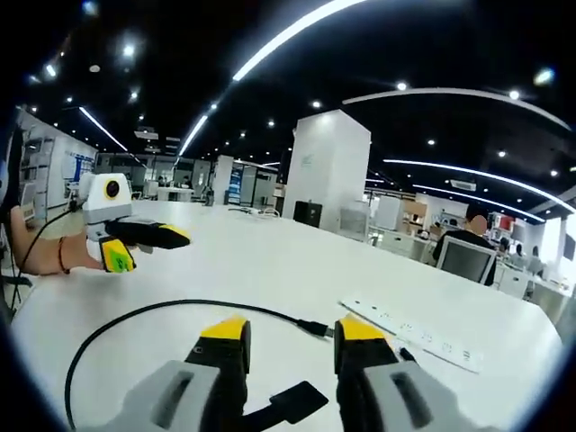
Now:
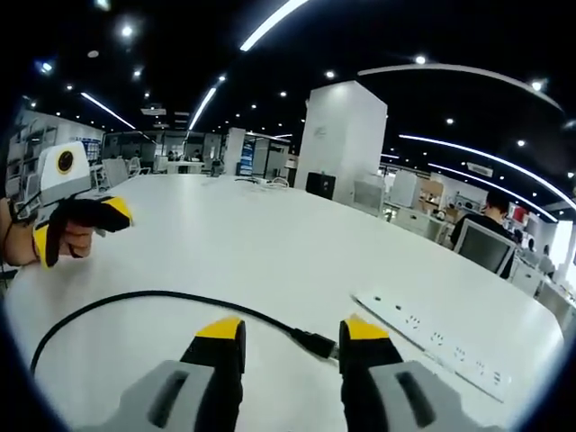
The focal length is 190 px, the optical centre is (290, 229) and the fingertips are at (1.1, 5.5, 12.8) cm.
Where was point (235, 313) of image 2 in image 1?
[242, 311]
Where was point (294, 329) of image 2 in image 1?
[298, 320]
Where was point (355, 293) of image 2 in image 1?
[342, 299]
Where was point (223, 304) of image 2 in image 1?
[233, 305]
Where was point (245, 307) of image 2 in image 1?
[252, 306]
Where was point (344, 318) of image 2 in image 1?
[338, 318]
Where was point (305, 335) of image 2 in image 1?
[306, 321]
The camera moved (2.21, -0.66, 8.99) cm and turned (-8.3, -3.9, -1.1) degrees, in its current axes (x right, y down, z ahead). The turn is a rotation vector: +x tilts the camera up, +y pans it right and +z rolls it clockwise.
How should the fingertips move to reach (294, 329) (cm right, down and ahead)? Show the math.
Same point in image 1: (298, 320)
Lens distortion: small
Without the rotation = (298, 320) rotated by (8.3, 3.9, 1.1) degrees = (309, 289)
Disparity in y = 289 - 329 = -40 px
Pixels from centre = 289 - 229 = 60 px
Depth = (focal length · move down - pixels from centre · move ahead) / disparity = (190 · (-0.66) - 60 · 8.99) / (-40) = (-125.4 - 539.4) / (-40) = -664.8 / (-40) = 16.6 cm
Right of the camera ≈ 0.4 cm
Down from the camera ≈ 9.8 cm
Offset = (right, down, depth) - fingertips = (0.4, 9.8, 16.6) - (1.1, 5.5, 12.8) = (-0.7, 4.3, 3.8) cm
Would the fingertips close on that exact spot? no
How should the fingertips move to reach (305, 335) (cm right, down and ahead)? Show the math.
Same point in image 1: (306, 321)
Lens distortion: significant, but it mostly cancels in the depth
Without the rotation = (306, 321) rotated by (8.3, 3.9, 1.1) degrees = (316, 290)
Disparity in y = 290 - 335 = -45 px
Pixels from centre = 290 - 229 = 61 px
Depth = (focal length · move down - pixels from centre · move ahead) / disparity = (190 · (-0.66) - 61 · 8.99) / (-45) = (-125.4 - 548.39) / (-45) = -673.79 / (-45) = 15.0 cm
Right of the camera ≈ 1.4 cm
Down from the camera ≈ 9.4 cm
Offset = (right, down, depth) - fingertips = (1.4, 9.4, 15.0) - (1.1, 5.5, 12.8) = (0.3, 3.9, 2.2) cm
Would the fingertips close on that exact spot? no
